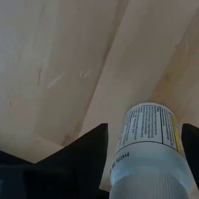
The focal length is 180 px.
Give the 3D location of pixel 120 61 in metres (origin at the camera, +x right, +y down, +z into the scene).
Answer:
(0.018, -0.032, 0.153)

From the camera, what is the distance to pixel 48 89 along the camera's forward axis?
18.0cm

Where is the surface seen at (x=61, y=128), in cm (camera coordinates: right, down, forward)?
(-3.8, 3.0, 19.6)

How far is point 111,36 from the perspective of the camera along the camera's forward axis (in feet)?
0.480

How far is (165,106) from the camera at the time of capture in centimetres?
15.4

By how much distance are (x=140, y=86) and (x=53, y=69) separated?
0.260 ft

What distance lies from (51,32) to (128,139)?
108mm

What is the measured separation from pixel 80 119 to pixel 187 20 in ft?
0.429

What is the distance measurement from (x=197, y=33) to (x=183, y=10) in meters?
0.020

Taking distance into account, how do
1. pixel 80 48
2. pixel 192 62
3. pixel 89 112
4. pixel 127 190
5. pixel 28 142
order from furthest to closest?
pixel 28 142 > pixel 89 112 > pixel 80 48 > pixel 192 62 > pixel 127 190

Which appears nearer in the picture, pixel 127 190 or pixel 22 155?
pixel 127 190

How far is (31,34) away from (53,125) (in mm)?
90

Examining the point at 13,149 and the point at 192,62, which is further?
the point at 13,149

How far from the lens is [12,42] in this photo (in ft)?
0.561

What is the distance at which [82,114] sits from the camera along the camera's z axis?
0.598 ft

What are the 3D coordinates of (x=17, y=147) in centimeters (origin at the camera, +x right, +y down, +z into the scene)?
(-9.4, 5.7, 22.9)

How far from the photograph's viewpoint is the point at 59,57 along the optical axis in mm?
163

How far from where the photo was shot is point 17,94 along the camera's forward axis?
7.68 inches

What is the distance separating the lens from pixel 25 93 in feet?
0.628

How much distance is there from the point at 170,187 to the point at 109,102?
0.104 meters

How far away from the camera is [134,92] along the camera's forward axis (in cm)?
16.0

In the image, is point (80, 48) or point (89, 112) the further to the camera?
point (89, 112)

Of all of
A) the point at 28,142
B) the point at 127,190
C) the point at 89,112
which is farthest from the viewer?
the point at 28,142
